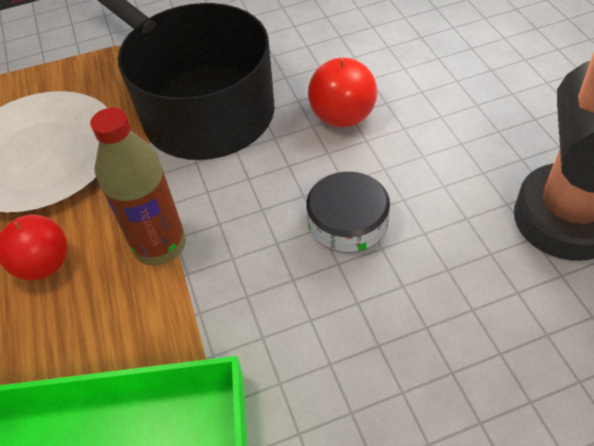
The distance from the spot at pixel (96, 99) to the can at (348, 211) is 0.37m.
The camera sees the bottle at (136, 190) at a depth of 0.56m.
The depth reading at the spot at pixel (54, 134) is 0.77m.
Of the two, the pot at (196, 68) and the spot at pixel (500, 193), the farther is the pot at (196, 68).
